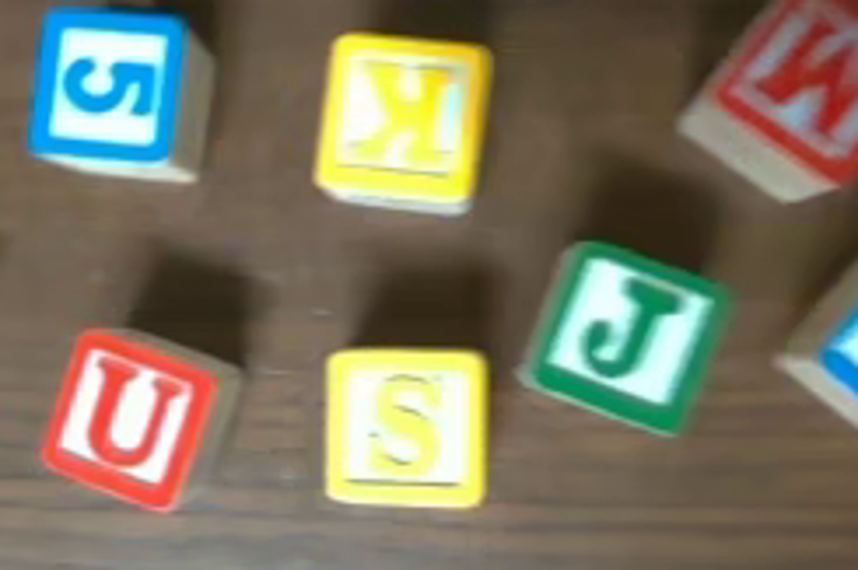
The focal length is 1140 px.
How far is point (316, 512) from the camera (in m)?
0.256
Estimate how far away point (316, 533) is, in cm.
25.6
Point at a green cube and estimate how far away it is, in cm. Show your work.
Pixel: (635, 312)
Edges: (545, 308), (707, 366)
Size in the image = sqrt((707 - 545)^2 + (366 - 308)^2) = 172 px
Actual size: about 3.2 cm
Distance from the camera = focal length * actual size / size in the image = 1140 * 3.2 / 172 = 21.2 cm
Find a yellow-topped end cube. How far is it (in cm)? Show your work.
Pixel: (407, 396)
Edges: (327, 428), (485, 428)
Size in the image = 485 - 327 = 158 px
Actual size: about 3.1 cm
Distance from the camera = focal length * actual size / size in the image = 1140 * 3.1 / 158 = 22.4 cm
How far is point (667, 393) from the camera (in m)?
0.213
